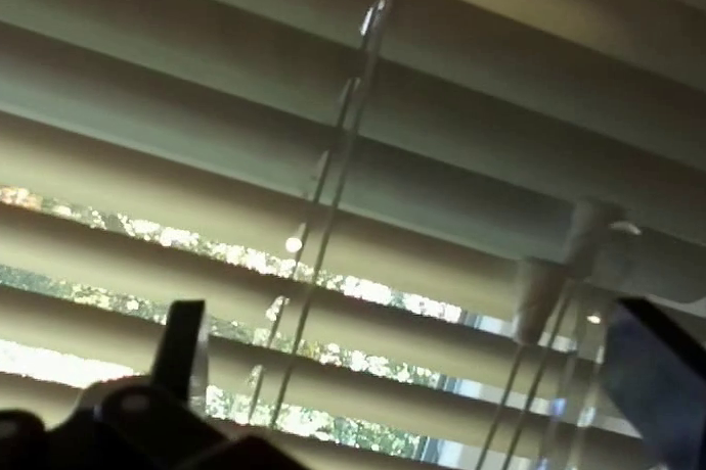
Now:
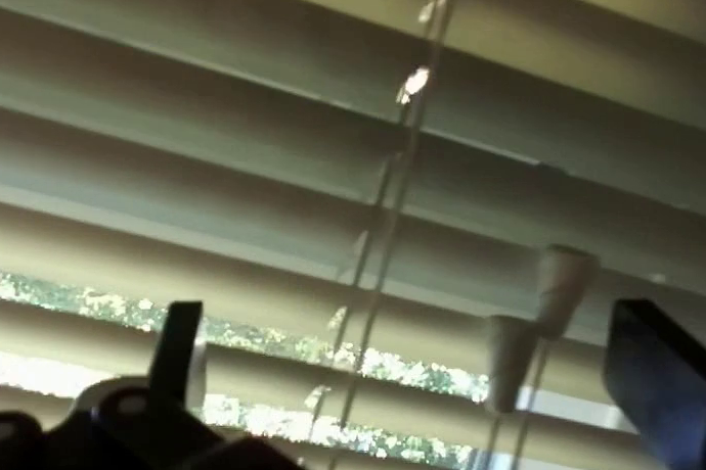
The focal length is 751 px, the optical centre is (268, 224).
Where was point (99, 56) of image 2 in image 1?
out of view
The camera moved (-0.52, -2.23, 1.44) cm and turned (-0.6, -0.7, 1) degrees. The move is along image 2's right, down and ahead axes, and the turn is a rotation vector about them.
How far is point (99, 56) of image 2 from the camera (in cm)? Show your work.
Same point in image 1: out of view, so can't triangulate
Depth ≈ 16.1 cm
